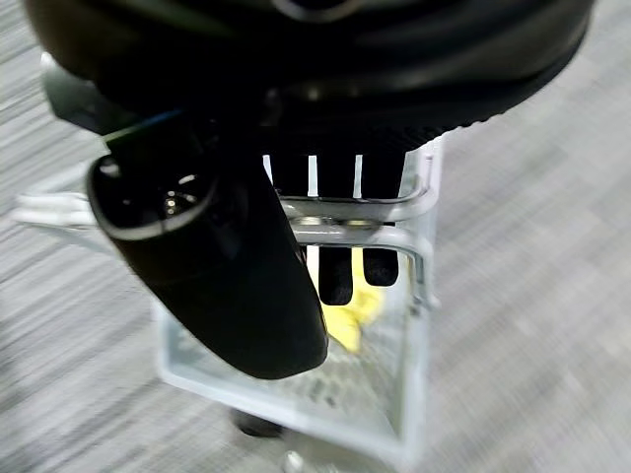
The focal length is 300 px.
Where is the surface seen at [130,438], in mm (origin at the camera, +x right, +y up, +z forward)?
(-338, -353, 540)

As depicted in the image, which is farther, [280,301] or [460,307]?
[460,307]

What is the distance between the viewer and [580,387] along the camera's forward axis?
527 mm

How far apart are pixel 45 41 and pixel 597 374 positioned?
78.9cm

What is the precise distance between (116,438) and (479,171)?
943mm

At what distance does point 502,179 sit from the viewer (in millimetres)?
696

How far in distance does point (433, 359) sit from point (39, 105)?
1.325 meters

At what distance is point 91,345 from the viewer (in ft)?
2.020

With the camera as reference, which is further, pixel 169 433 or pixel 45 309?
pixel 45 309

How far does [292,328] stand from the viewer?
77mm

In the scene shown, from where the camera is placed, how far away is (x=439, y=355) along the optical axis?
559mm

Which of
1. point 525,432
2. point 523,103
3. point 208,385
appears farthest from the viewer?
point 523,103

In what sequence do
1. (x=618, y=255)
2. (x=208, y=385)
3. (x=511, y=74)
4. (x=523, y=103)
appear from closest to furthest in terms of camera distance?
(x=511, y=74) → (x=208, y=385) → (x=618, y=255) → (x=523, y=103)

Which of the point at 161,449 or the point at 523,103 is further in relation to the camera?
the point at 523,103

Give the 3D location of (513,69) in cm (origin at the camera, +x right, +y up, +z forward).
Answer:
(3.5, 3.1, 5.2)

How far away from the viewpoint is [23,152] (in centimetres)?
84.3

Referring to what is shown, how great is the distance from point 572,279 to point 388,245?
2.305ft

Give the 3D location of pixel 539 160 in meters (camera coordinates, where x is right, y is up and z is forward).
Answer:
(0.544, 0.208, 0.714)

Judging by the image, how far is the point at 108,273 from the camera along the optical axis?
2.232 feet

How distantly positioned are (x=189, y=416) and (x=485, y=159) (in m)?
0.854

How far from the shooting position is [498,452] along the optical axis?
49.8 centimetres

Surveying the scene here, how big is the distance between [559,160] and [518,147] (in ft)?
0.318

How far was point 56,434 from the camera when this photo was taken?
550 millimetres
